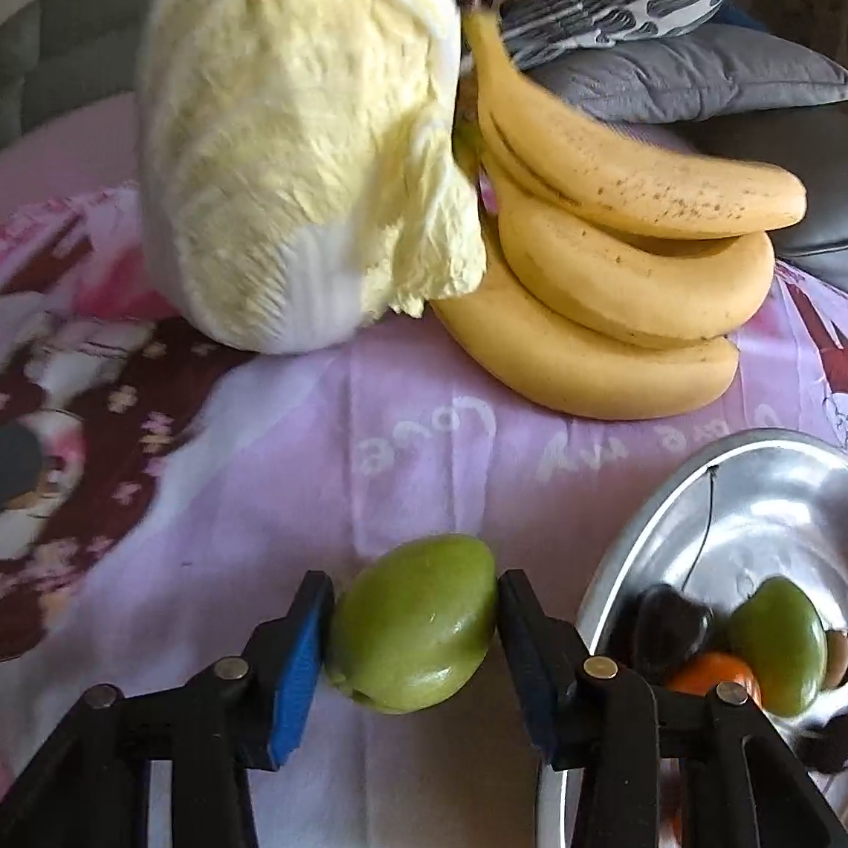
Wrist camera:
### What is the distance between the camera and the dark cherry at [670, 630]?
Somewhere near 11.8 centimetres.

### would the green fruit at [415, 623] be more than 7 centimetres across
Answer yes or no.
no

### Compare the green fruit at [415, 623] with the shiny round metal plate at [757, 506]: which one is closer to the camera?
the green fruit

